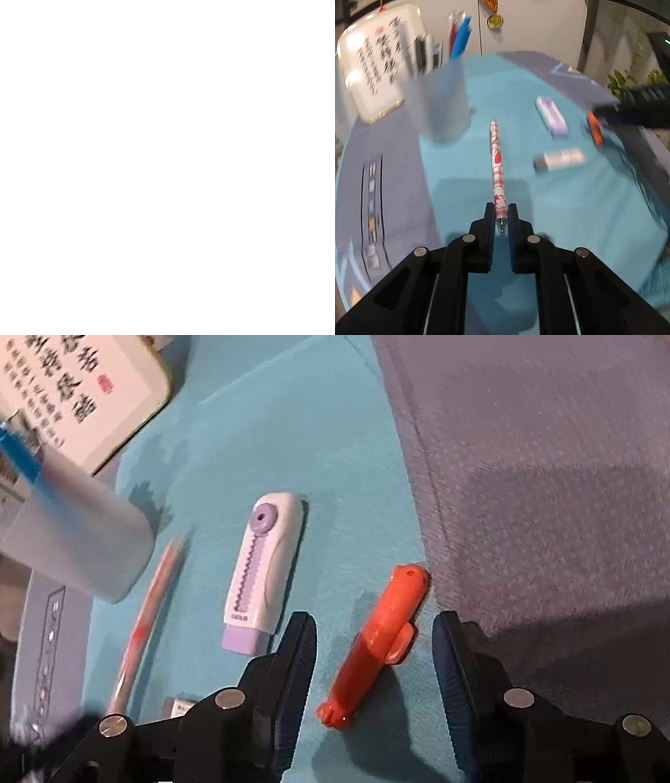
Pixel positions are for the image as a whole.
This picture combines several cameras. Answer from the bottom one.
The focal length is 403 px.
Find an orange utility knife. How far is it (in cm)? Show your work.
Pixel: (379, 640)
Endpoints: (356, 637), (402, 662)
Size in pixels = sqrt((402 - 356)^2 + (662 - 637)^2) = 52 px
Actual size: about 1.9 cm
Depth = focal length * actual size / size in pixels = 403 * 1.9 / 52 = 14.7 cm
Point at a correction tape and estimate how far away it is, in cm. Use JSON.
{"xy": [266, 571], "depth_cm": 16.8}
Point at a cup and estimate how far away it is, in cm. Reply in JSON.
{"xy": [78, 535], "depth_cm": 18.9}
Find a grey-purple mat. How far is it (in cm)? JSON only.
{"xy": [575, 462], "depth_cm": 14.8}
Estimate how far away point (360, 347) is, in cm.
24.1
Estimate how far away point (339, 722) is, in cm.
13.1
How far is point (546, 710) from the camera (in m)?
0.072
